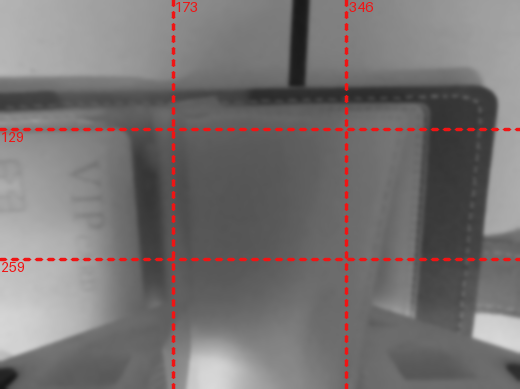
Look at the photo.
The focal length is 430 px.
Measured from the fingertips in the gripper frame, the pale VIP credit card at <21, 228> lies 5.3 centimetres left, 1.8 centimetres up and 1.1 centimetres forward.
